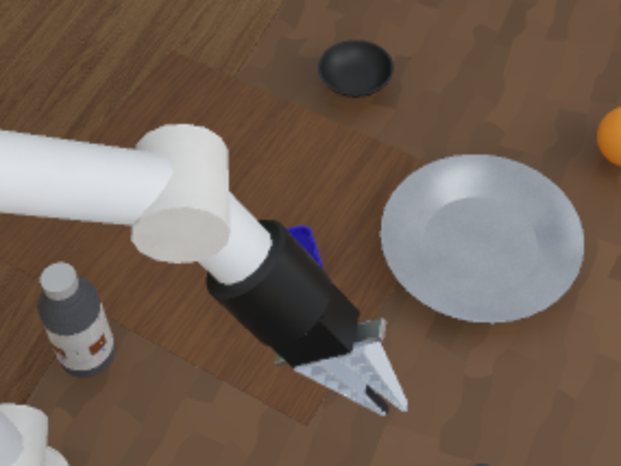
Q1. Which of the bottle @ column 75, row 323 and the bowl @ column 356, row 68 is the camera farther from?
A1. The bowl

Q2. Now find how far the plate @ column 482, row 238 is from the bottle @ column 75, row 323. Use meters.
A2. Roughly 0.417 m

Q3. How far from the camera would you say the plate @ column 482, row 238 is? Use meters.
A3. Roughly 1.113 m

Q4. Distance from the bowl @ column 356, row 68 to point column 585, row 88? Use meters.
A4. Roughly 0.268 m

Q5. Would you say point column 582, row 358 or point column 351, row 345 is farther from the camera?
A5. Point column 582, row 358

